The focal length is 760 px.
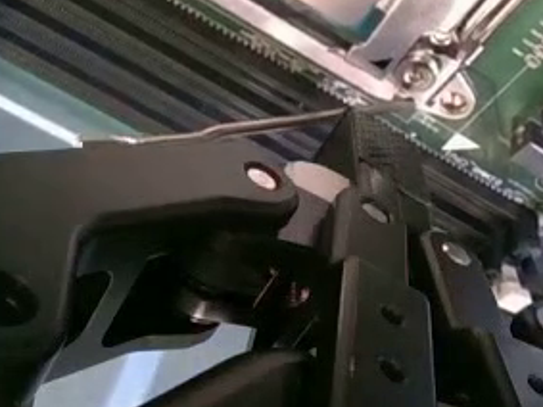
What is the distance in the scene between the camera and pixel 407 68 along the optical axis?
0.152 meters

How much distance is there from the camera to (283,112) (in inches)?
6.94

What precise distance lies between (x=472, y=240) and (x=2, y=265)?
0.437ft

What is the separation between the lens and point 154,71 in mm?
177

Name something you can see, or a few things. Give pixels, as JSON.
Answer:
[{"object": "thin silver rod", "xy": [212, 133]}]

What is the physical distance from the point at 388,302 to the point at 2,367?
0.150 feet

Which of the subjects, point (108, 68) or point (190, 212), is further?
point (108, 68)

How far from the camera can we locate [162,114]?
0.614 ft

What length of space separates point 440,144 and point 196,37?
6.0 centimetres

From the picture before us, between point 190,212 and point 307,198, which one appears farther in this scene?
point 307,198

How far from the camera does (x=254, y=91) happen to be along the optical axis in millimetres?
175

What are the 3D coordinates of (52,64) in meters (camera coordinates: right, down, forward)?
(-0.051, -0.033, 0.183)

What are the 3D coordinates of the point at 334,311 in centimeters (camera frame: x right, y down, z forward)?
(0.8, 1.3, 9.1)

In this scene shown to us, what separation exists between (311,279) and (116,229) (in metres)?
0.031

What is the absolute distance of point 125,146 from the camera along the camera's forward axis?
0.103 m

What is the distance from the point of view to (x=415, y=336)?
91 millimetres

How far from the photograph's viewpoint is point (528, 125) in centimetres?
16.0

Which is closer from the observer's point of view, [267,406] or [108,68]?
[267,406]
